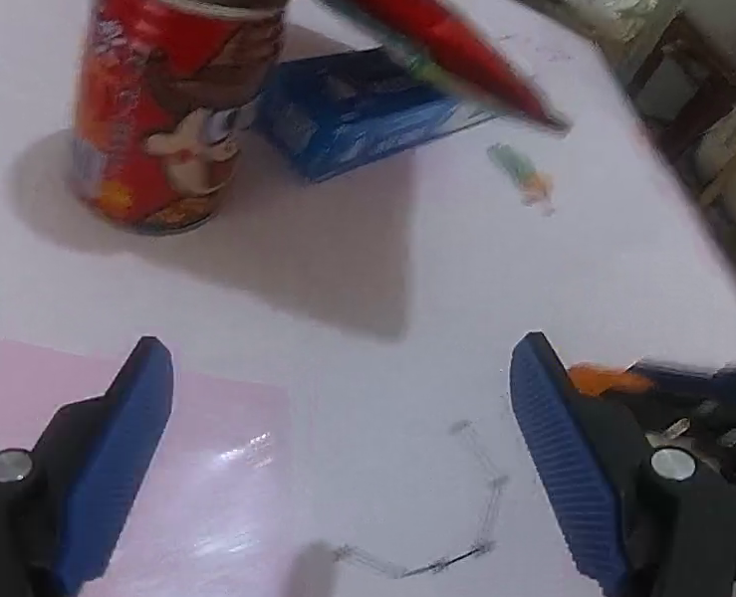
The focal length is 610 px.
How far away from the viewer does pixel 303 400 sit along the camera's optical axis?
7.72 inches

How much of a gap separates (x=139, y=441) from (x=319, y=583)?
87 mm

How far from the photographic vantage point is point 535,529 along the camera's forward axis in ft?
0.659

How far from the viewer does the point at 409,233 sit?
270mm

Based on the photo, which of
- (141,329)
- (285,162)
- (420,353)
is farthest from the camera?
(285,162)

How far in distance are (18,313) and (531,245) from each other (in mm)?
238

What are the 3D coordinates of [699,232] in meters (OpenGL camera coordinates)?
(0.251, 0.041, -0.415)

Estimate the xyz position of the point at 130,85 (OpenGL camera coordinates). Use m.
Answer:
(-0.069, 0.060, -0.159)

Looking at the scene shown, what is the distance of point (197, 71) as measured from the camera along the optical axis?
0.159 m

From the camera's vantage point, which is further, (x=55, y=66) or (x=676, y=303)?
(x=676, y=303)

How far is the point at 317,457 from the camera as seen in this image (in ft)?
0.609

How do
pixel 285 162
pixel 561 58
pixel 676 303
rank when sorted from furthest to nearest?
1. pixel 561 58
2. pixel 676 303
3. pixel 285 162

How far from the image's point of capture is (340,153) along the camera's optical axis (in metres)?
0.255

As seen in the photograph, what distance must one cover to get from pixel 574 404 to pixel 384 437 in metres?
0.112

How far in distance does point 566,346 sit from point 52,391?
8.24 inches

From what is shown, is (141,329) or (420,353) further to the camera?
(420,353)

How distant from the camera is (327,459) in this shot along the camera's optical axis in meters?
0.187

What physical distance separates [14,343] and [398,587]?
0.438 ft

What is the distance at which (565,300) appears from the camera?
0.289m

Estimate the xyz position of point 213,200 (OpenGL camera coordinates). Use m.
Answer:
(-0.056, 0.035, -0.214)

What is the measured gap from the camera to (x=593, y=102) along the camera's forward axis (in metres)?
0.477

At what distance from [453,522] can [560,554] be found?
45 mm

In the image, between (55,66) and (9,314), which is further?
(55,66)
